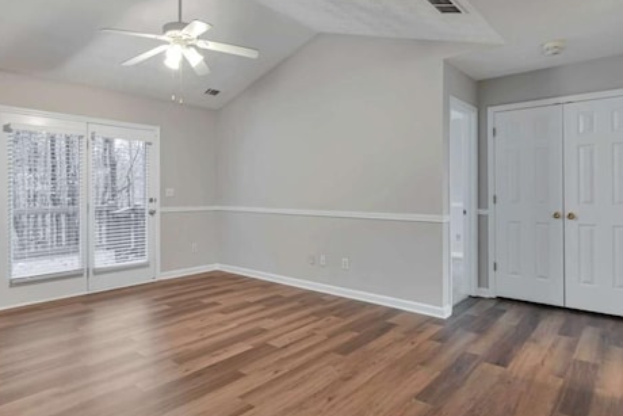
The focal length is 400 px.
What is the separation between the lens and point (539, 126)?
14.8 ft

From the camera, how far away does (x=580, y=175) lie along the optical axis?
4323mm

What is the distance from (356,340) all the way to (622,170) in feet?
9.90

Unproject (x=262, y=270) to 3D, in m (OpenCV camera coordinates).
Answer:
(-0.72, 0.88, 5.60)

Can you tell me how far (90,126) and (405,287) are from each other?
408 cm

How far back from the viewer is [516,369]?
9.82 feet

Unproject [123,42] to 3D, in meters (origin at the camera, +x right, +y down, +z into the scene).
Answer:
(-1.97, -1.73, 3.97)

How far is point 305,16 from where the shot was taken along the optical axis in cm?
412

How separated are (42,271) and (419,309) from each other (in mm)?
4107

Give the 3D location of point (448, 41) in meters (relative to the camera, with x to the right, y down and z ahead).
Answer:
(1.27, -1.57, 3.93)

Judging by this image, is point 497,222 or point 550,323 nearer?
point 550,323

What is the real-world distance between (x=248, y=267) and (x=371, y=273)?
200 centimetres

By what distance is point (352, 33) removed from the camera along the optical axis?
14.5ft

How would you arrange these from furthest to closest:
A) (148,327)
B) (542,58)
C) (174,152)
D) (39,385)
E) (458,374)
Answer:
1. (174,152)
2. (542,58)
3. (148,327)
4. (458,374)
5. (39,385)

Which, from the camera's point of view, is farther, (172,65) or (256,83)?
(256,83)

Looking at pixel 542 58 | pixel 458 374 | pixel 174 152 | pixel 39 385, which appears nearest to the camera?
pixel 39 385

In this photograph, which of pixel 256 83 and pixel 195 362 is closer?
pixel 195 362

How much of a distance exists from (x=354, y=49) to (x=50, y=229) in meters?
4.01

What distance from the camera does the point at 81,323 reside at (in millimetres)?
3579

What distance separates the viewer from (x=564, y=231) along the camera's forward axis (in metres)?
4.42

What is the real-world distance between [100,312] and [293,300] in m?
2.06

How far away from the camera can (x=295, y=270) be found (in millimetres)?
5211

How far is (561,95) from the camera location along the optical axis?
440cm
